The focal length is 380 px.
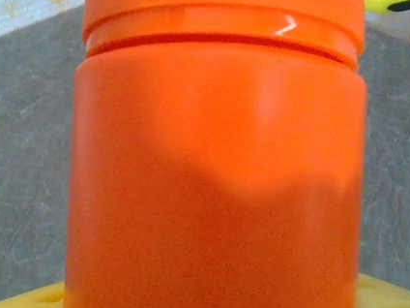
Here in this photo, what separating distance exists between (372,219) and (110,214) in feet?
1.06

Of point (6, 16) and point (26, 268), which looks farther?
point (6, 16)

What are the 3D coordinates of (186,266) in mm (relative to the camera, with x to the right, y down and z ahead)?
(-3, 16, 54)

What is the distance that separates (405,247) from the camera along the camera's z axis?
0.32 metres

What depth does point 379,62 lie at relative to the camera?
513 mm

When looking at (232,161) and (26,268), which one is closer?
(232,161)

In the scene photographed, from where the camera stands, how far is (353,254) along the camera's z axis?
65mm

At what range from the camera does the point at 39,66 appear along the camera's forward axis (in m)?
0.46

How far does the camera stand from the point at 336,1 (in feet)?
0.19

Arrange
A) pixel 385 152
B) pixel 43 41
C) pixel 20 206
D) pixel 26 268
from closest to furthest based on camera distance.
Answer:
pixel 26 268 → pixel 20 206 → pixel 385 152 → pixel 43 41

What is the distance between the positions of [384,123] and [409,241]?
0.15 metres

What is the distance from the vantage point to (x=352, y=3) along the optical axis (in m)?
0.06

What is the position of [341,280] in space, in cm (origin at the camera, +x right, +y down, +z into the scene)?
(2.2, 2.0, 6.2)

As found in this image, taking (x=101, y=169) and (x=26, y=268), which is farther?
(x=26, y=268)

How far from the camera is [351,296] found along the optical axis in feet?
0.21

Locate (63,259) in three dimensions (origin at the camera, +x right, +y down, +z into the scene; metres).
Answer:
(-0.108, 0.080, 0.290)

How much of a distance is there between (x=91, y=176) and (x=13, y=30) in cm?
53.7

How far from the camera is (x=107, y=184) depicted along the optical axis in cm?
5.8

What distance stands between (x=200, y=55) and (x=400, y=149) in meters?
0.40

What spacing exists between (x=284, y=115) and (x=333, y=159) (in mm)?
11

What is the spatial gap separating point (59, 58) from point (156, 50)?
46.2 centimetres

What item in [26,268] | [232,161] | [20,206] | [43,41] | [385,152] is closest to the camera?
[232,161]

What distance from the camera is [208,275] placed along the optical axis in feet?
0.18
